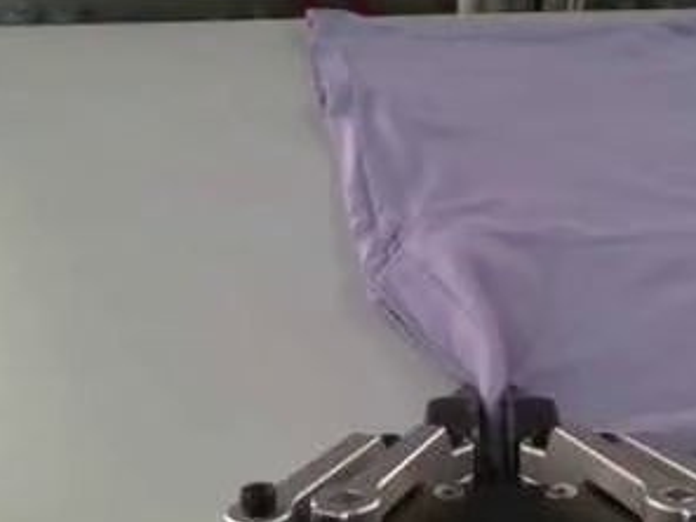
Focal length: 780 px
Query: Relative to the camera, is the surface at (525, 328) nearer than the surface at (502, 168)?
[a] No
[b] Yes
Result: b
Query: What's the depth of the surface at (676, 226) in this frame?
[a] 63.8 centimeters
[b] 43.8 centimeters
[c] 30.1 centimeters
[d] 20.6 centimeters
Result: c
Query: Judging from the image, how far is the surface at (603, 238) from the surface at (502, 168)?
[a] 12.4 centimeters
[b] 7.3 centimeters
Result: b
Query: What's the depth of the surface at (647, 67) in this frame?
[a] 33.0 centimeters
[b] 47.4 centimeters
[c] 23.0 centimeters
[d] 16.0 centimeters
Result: b
